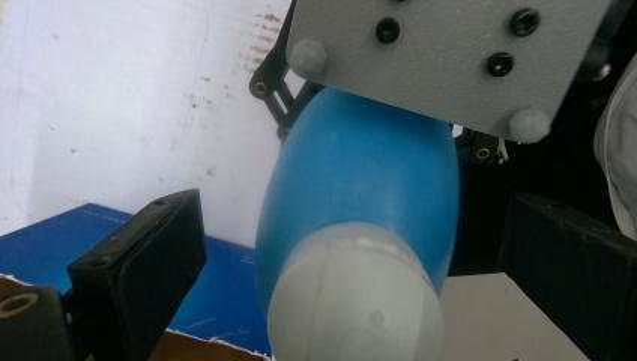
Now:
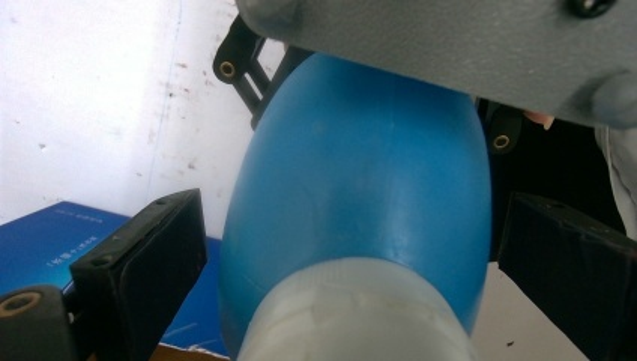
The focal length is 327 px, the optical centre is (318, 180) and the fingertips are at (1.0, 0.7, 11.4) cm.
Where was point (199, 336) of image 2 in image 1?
[217, 329]
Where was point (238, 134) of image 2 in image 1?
[255, 144]
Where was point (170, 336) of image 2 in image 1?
[192, 328]
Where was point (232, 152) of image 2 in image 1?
[248, 160]
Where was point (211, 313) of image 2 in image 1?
[228, 307]
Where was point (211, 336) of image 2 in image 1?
[228, 329]
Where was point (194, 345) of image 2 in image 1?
[214, 337]
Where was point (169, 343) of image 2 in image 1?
[192, 334]
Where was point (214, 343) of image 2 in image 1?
[231, 336]
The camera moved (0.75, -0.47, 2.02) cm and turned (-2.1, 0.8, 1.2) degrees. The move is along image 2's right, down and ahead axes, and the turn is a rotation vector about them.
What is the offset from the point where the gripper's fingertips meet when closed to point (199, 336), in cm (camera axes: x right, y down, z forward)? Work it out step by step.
Same point in image 1: (217, 329)
Lens distortion: small
Corrected for the turn = (217, 329) rotated by (2.1, -0.8, -1.2) degrees = (217, 317)
Shift in y = 317 − 336 = -19 px
Pixels from centre = 317 − 180 = 137 px
Depth = (focal length × move down − pixels from centre × move ahead) / shift = (327 × (-0.47) − 137 × 2.02) / (-19) = (-153.69 − 276.74) / (-19) = -430.43 / (-19) = 22.7 cm
Right of the camera ≈ -8.4 cm
Down from the camera ≈ 10.9 cm
Offset = (right, down, depth) − fingertips = (-8.4, 10.9, 22.7) − (1.0, 0.7, 11.4) = (-9.4, 10.2, 11.3) cm
Between the fingers? no
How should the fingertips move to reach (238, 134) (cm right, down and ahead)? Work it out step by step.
Same point in image 1: (255, 144)
Lens distortion: small
Corrected for the turn = (255, 144) rotated by (2.1, -0.8, -1.2) degrees = (249, 133)
Shift in x = 249 − 238 = 11 px
Pixels from centre = 249 − 318 = -69 px
Depth = (focal length × move right − pixels from centre × move ahead) / shift = (327 × 0.75 − (-69) × 2.02) / 11 = (245.25 − (-139.38)) / 11 = 384.63 / 11 = 35.0 cm
Right of the camera = (x − centre x) × depth / focal length = (238 − 318) × 35.0 / 327 = -8.6 cm
Down from the camera = (y − centre y) × depth / focal length = (134 − 180) × 35.0 / 327 = -4.9 cm
Offset = (right, down, depth) − fingertips = (-8.6, -4.9, 35.0) − (1.0, 0.7, 11.4) = (-9.6, -5.6, 23.6) cm
Between the fingers? no
